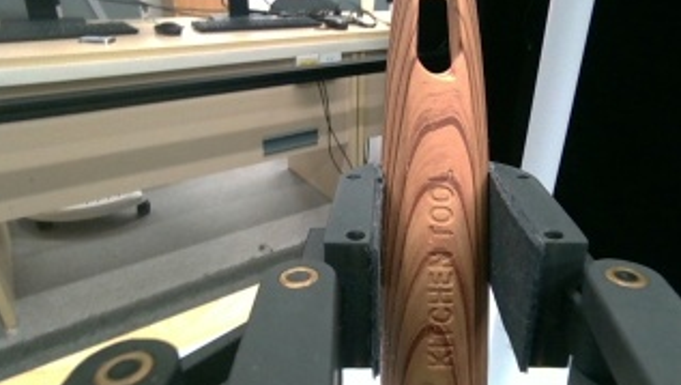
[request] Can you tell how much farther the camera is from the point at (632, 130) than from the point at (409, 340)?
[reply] Around 104.1 cm
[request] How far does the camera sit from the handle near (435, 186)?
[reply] Around 9.6 cm
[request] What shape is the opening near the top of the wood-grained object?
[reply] It is a long, narrow slot with a rounded bottom end.
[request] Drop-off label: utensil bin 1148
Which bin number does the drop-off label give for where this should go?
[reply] The label says it should go in utensil bin 1148.
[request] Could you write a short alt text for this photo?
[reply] A robot gripper holds up a wood-patterned utensil handle in a room with computer desks.
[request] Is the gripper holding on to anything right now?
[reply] Yes, it has a brown wood-grained handle between its two dark jaws.
